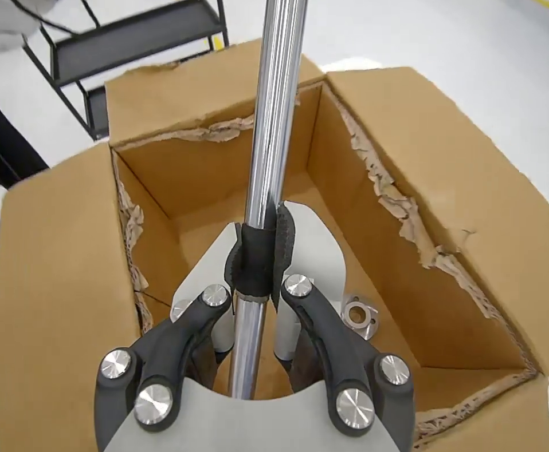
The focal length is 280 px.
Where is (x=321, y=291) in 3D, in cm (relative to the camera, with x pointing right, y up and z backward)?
(1.4, -2.1, -8.8)

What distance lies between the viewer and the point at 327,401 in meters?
0.064

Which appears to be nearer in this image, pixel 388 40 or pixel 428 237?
pixel 428 237

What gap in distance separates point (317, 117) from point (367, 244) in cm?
15.9

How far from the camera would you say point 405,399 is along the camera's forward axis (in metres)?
0.070

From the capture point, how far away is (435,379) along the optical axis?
23.8cm

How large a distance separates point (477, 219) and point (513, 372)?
0.355 feet

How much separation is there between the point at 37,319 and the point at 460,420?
0.288m

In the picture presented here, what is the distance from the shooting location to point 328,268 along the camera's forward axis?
0.304 ft

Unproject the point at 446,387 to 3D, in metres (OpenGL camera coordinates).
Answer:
(0.128, -0.122, -0.205)

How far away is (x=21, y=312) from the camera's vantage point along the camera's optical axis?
7.52 inches

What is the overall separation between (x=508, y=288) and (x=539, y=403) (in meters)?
0.074

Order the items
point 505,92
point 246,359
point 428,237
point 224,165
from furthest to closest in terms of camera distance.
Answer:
point 505,92 > point 224,165 > point 428,237 > point 246,359

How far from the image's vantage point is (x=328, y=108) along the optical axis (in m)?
0.288

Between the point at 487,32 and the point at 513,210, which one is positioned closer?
the point at 513,210

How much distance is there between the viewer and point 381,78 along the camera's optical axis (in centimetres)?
28.8

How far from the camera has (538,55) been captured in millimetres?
1500
